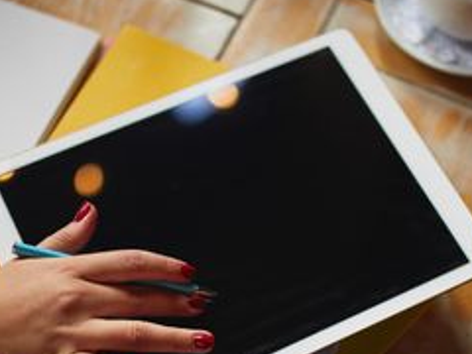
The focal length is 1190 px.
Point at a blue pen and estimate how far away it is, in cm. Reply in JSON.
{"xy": [56, 254], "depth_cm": 80.1}
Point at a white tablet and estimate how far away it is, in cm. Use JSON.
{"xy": [248, 217], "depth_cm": 82.3}
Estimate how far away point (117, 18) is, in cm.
93.9
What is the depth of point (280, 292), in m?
0.802
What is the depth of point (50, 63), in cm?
90.4
